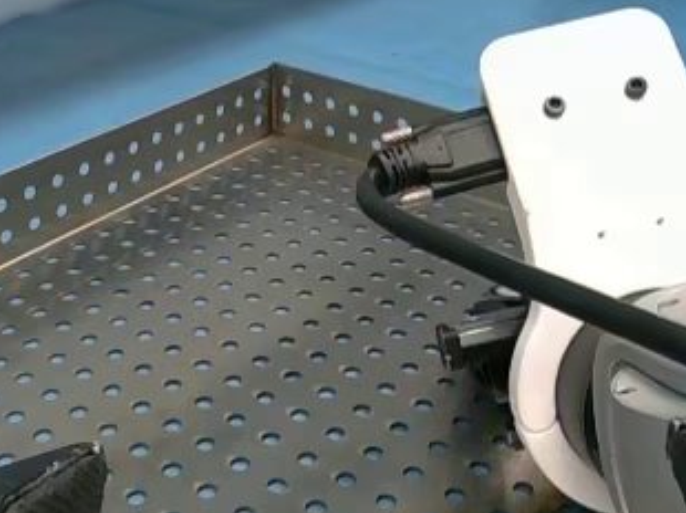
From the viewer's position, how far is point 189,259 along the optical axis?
36.2 centimetres

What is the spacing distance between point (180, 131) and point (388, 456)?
0.732 ft

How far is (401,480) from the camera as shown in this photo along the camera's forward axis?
25.3 cm

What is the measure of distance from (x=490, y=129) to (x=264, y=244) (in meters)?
0.178

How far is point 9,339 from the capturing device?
30.9cm

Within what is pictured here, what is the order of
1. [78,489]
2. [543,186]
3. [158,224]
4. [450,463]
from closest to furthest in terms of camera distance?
[78,489]
[543,186]
[450,463]
[158,224]

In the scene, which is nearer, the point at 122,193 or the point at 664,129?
the point at 664,129

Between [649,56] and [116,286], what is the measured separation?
21.9 centimetres

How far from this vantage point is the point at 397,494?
248 millimetres

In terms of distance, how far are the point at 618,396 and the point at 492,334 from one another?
0.279 ft

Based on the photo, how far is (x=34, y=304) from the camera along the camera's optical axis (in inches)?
13.01

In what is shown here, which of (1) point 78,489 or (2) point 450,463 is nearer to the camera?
(1) point 78,489

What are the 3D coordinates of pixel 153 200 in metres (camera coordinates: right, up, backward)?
(-0.090, 0.026, -0.412)

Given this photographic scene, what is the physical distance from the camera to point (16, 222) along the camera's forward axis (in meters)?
0.358

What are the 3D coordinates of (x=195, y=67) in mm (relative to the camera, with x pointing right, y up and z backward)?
(-96, 122, -573)

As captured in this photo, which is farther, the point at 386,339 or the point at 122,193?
the point at 122,193

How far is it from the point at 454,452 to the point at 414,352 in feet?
0.173

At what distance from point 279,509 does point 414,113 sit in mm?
241

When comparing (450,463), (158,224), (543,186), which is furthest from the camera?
(158,224)

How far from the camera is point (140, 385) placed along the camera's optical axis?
0.287 metres

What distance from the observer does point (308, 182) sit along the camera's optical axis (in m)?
0.429

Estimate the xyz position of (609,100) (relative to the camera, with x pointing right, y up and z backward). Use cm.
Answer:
(6.1, 3.5, -20.6)

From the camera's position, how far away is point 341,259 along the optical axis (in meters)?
0.366
